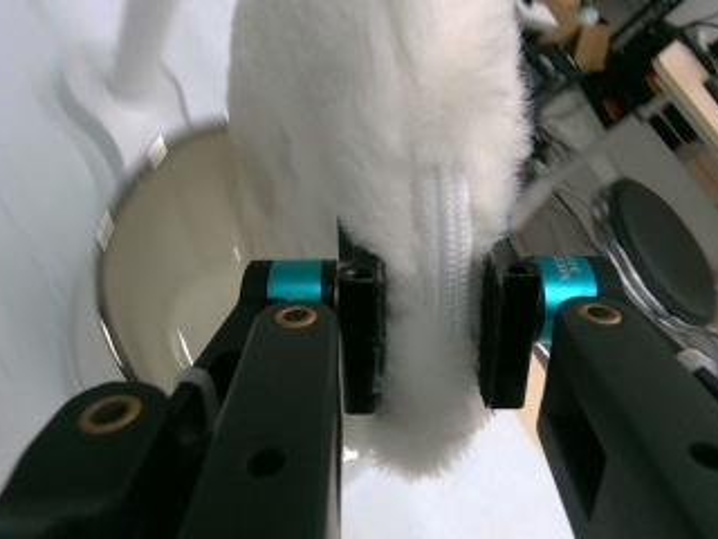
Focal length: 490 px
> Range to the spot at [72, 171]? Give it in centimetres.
23.8 centimetres
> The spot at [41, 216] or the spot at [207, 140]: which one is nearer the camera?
The spot at [207, 140]
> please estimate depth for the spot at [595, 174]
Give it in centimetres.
211.9 centimetres
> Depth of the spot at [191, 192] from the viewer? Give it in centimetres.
18.7 centimetres
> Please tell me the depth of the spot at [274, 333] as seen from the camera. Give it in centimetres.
7.1 centimetres
